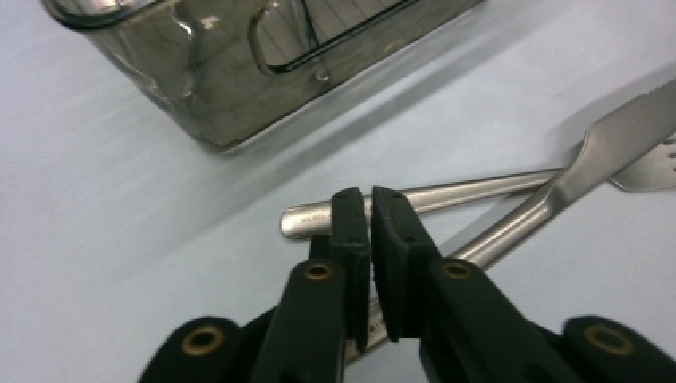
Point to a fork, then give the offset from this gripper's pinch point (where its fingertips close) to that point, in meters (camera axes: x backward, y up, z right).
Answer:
(469, 192), offset (-0.024, 0.007, 0.043)

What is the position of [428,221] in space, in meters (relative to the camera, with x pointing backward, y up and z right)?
(-0.135, -0.011, 0.035)

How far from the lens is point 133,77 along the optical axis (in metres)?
0.086

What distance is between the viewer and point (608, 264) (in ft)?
0.430

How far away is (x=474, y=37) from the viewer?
0.156 m

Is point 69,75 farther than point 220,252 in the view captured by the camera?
Yes

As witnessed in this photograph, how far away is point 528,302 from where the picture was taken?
12.8 centimetres

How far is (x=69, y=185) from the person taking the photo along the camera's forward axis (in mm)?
140

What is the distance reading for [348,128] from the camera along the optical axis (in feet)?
0.477

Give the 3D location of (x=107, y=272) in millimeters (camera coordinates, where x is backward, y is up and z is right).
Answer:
(-131, -31, -88)

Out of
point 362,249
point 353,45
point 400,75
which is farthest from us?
point 400,75

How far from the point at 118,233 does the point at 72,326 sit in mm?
36

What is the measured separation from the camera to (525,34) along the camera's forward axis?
0.513ft

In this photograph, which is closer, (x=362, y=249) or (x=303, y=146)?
(x=362, y=249)

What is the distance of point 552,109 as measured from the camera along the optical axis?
147mm

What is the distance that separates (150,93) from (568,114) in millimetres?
159

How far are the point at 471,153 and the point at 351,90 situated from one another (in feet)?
0.187

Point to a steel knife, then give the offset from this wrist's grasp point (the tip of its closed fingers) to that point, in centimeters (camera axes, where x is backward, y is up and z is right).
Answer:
(558, 187), offset (-2.2, 0.9, 7.7)
